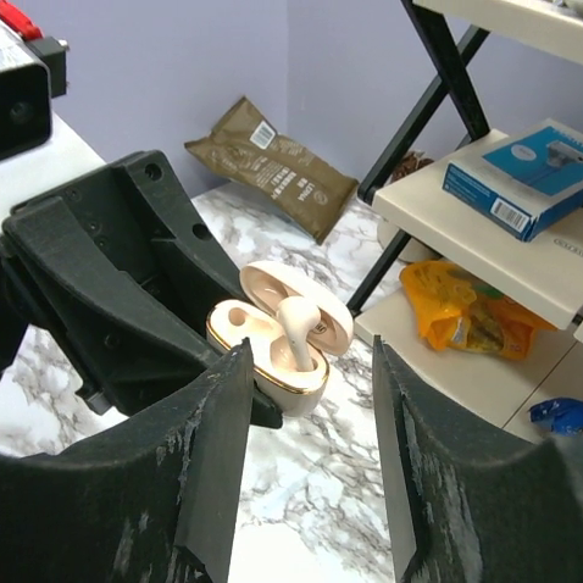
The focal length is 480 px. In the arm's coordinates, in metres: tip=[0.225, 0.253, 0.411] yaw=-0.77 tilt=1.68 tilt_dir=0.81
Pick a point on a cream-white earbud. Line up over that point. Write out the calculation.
Cream-white earbud: pixel (299, 315)
Going straight down, the gripper lands at: (297, 543)
Offset right in the picture ≈ -0.005 m
Offset up in the picture ≈ 0.023 m
Picture right, in the arm's axes = (cos(yaw), sin(yaw)) = (cos(-0.77), sin(-0.77)) = (0.718, -0.696)
Picture up, in the arm's axes = (-sin(yaw), cos(yaw)) = (0.696, 0.718)
Move = offset right * picture right + offset up * picture up = -0.005 * (0.718, -0.696) + 0.023 * (0.696, 0.718) = (0.012, 0.020) m
Goal = tip + move = (0.225, 0.253) + (0.012, 0.020) = (0.237, 0.273) m
Distance to move = sqrt(0.012^2 + 0.020^2) = 0.023 m
Lined up already (within 0.02 m)? 0.023 >= 0.02, so no
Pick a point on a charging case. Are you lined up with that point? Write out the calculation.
Charging case: pixel (296, 390)
Going straight down, the gripper lands at: (297, 543)
Offset right in the picture ≈ -0.004 m
Offset up in the picture ≈ 0.006 m
Picture right, in the arm's axes = (cos(yaw), sin(yaw)) = (cos(-0.77), sin(-0.77)) = (0.718, -0.696)
Picture up, in the arm's axes = (-sin(yaw), cos(yaw)) = (0.696, 0.718)
Move = offset right * picture right + offset up * picture up = -0.004 * (0.718, -0.696) + 0.006 * (0.696, 0.718) = (0.001, 0.007) m
Goal = tip + move = (0.225, 0.253) + (0.001, 0.007) = (0.226, 0.260) m
Distance to move = sqrt(0.001^2 + 0.007^2) = 0.007 m
Lined up (within 0.02 m)? 0.007 < 0.02, so yes
